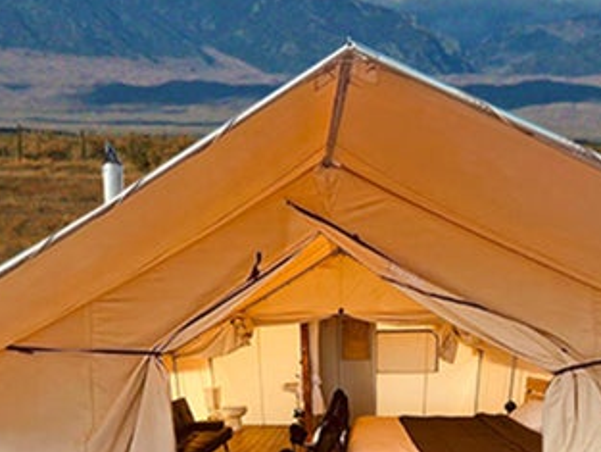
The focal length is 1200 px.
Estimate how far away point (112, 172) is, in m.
7.176
